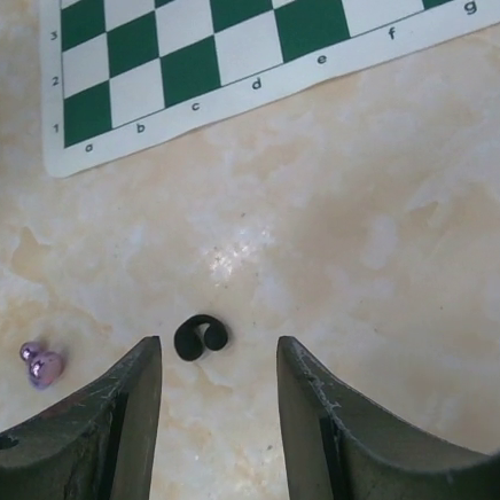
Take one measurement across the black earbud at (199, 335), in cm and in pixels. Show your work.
Physical size ≈ 2.7 cm
Edges: (174, 346), (224, 325)
Apparent size = √((224 - 174)² + (346 - 325)²) = 54 px
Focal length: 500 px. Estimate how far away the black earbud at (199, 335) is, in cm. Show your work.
Depth = focal length · physical size / apparent size = 500 · 2.7 / 54 = 25.0 cm
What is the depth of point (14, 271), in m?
0.315
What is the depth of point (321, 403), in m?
0.093
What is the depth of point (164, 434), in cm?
25.3
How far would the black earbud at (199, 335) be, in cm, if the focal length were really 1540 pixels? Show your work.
Depth = focal length · physical size / apparent size = 1540 · 2.7 / 54 = 77.0 cm
